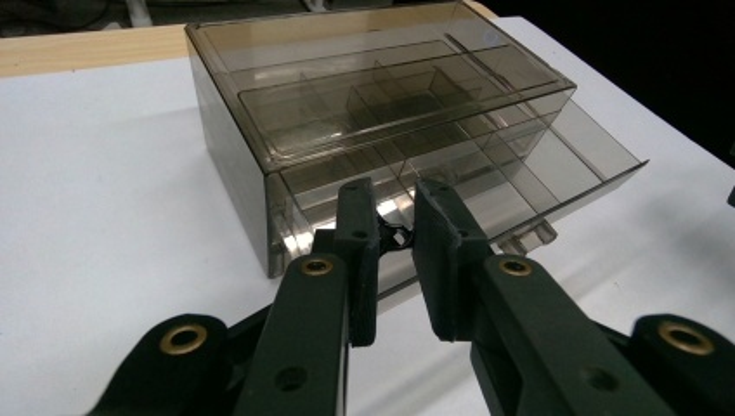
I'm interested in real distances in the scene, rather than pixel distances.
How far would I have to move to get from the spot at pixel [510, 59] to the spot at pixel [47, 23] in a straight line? 165.2 centimeters
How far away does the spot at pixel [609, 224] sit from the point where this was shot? 34.2 centimeters
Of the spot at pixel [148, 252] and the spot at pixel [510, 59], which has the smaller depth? The spot at pixel [148, 252]
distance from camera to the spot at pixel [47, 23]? 128.6 centimeters
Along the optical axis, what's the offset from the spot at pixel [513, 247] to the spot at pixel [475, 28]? 11.7 centimeters
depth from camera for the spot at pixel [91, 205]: 25.5 centimeters
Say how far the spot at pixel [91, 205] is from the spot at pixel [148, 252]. 5.7 centimeters
